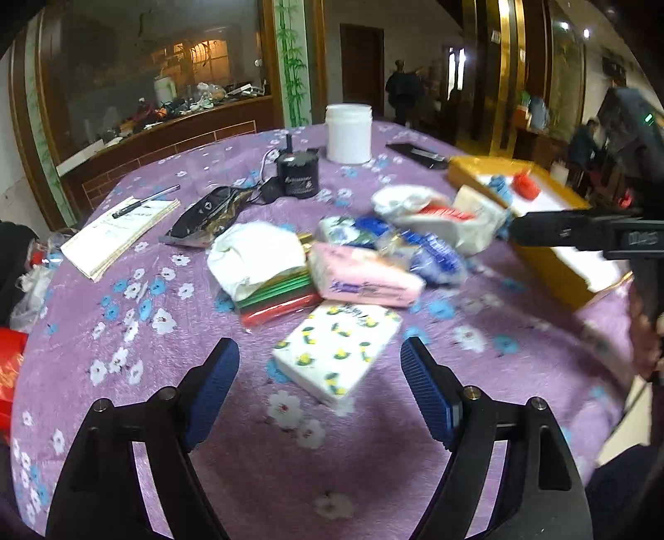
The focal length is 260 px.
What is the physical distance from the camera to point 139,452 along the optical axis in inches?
4.28

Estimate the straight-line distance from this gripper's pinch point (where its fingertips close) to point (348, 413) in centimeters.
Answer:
5.5

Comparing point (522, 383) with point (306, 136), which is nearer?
point (522, 383)

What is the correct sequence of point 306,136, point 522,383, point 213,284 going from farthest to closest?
point 306,136, point 213,284, point 522,383

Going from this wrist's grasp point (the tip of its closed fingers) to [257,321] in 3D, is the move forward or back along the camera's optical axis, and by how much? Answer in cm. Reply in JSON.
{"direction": "forward", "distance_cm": 5.2}

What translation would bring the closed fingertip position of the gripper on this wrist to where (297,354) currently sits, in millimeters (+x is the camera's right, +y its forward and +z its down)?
(-12, 15, 14)

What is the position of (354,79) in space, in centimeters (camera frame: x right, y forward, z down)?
(69.0, 385.0, -368.2)

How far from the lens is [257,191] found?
339mm

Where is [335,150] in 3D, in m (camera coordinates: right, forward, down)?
(0.030, 0.423, -0.217)

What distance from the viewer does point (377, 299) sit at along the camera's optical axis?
0.168 m

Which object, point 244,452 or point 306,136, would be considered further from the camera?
point 306,136

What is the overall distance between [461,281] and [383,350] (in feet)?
0.305

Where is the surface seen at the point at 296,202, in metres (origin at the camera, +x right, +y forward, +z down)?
(-0.028, 0.319, -0.088)

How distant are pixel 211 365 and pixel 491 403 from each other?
3.99 inches

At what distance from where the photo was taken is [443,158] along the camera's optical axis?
1.466 feet

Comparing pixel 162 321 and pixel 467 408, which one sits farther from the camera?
pixel 162 321

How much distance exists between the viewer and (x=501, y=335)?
164 mm

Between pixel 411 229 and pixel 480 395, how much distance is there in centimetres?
19.7

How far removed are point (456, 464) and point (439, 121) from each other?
11.857ft

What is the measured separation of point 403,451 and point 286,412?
75mm

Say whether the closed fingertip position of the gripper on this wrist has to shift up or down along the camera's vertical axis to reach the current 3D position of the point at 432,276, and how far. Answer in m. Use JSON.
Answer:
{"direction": "up", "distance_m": 0.032}

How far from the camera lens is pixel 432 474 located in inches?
4.01

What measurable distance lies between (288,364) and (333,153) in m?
0.395

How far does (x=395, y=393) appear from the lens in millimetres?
145

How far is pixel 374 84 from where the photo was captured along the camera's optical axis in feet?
13.056

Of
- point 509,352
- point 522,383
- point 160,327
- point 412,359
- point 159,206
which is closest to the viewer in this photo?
point 412,359

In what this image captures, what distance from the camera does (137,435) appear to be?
2.13 inches
